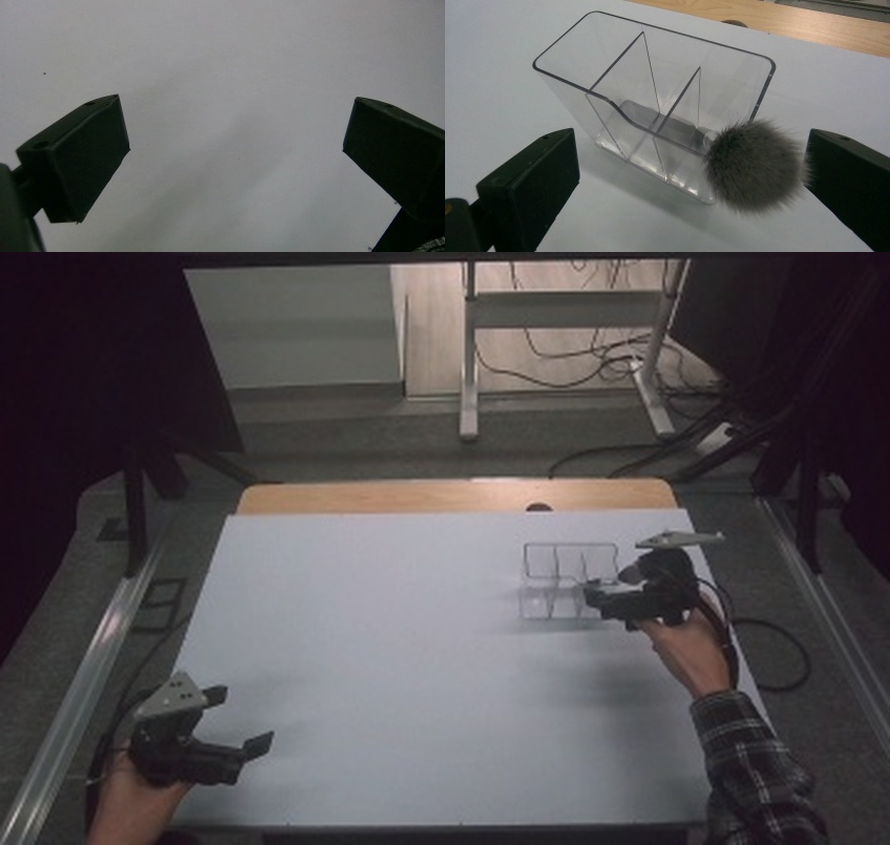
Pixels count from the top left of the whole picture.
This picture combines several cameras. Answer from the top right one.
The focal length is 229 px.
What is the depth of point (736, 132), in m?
0.06
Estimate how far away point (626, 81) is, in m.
0.16
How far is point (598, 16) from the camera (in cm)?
15.6
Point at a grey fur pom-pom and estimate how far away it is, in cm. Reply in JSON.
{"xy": [755, 166], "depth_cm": 6.2}
